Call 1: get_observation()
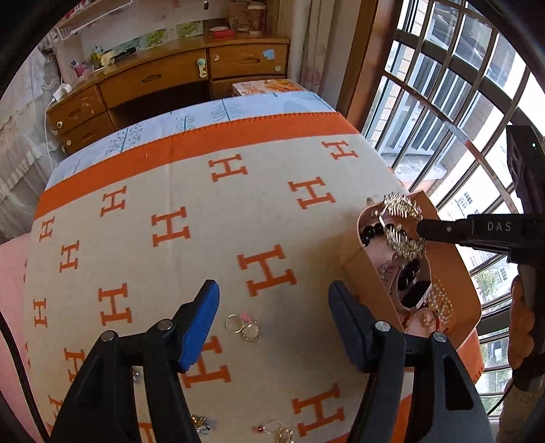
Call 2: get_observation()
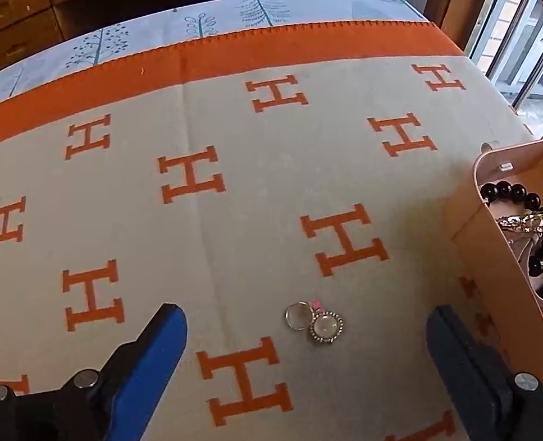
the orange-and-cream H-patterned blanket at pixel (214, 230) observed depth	8.9 inches.
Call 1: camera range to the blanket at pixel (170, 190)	9.6 inches.
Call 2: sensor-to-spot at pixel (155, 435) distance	6.4 inches.
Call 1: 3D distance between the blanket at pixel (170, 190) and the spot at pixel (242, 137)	5.4 inches.
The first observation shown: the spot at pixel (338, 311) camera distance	3.7 inches.
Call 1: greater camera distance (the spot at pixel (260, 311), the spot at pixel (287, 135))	The spot at pixel (287, 135).
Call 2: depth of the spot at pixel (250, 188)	9.5 inches.
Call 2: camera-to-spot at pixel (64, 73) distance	12.9 inches.
